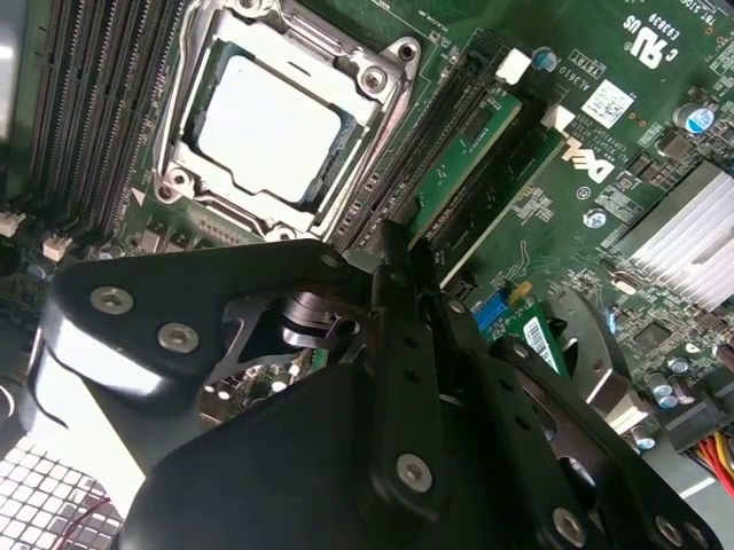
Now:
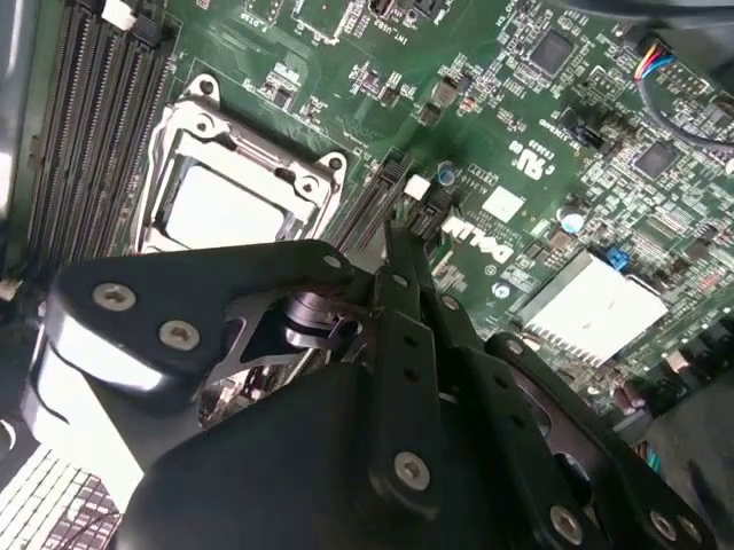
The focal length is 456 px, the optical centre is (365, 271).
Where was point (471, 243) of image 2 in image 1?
[564, 157]
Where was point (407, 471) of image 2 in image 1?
on the gripper
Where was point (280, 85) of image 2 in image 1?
out of view
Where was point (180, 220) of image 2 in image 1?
[215, 129]
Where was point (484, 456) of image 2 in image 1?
on the gripper
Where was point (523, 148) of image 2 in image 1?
[641, 25]
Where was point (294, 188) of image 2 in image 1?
[355, 83]
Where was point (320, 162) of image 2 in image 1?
[388, 50]
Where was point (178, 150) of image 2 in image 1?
[216, 35]
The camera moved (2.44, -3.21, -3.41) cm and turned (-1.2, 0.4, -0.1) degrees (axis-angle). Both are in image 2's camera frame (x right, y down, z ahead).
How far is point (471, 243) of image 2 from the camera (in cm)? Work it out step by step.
In image 1: (564, 157)
Lens distortion: small
With the camera's turn undone = (564, 157) rotated by (1.2, -0.4, 0.1) degrees = (562, 148)
Shift in y = 148 - 243 = -95 px
Pixels from centre = 148 - 271 = -123 px
Depth = (focal length * move down - pixels from centre * move ahead) / shift = (456 * (-3.21) - (-123) * (-3.41)) / (-95) = (-1463.76 - 419.43) / (-95) = -1883.19 / (-95) = 19.8 cm
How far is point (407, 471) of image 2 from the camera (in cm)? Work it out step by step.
In image 1: it moves with the camera, so can't triangulate
Depth by eye ≈ 6.5 cm
